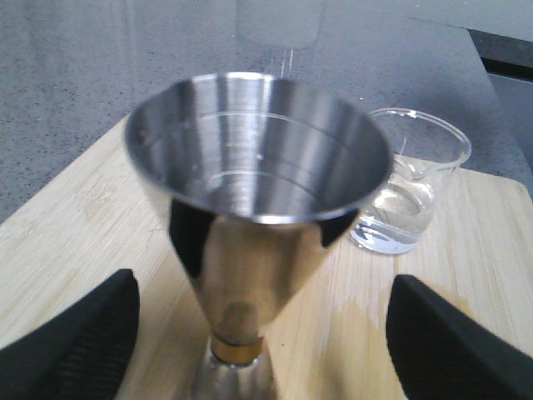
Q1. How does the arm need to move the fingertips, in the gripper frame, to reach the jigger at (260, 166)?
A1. 1 mm left, 42 mm up, 8 mm back.

